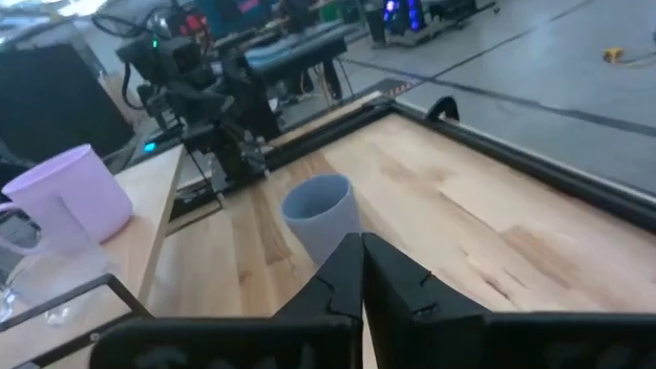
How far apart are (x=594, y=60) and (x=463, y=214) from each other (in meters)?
2.908

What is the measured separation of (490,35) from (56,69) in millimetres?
4636

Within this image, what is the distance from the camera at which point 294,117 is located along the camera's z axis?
3441 mm

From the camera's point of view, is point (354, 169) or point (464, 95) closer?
point (354, 169)

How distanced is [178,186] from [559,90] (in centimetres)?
255.5

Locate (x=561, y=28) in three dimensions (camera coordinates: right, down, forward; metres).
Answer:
(2.196, -1.470, 3.193)

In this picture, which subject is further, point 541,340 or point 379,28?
point 379,28

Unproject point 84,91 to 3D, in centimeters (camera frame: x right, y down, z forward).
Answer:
(-268.8, -102.4, 369.8)

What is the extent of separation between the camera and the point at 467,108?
8.474 feet

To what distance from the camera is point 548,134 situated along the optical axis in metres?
1.969

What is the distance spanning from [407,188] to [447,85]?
9.443ft

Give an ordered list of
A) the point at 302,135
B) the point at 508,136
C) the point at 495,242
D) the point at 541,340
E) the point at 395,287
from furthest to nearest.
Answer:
the point at 508,136
the point at 302,135
the point at 495,242
the point at 395,287
the point at 541,340

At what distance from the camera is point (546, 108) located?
7.222ft

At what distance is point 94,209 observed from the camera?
35.0 cm

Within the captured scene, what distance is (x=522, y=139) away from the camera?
79.57 inches

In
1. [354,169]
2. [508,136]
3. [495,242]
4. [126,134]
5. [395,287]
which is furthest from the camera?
[126,134]

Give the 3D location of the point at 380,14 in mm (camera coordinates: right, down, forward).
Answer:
(725, -2365, 4709)

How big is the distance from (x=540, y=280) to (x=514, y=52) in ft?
11.360

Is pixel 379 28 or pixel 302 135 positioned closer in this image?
pixel 302 135

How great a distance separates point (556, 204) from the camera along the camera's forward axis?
0.383 meters

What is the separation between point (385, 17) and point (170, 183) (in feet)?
16.012

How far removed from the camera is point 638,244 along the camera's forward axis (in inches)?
12.21

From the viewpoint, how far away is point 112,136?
12.657ft
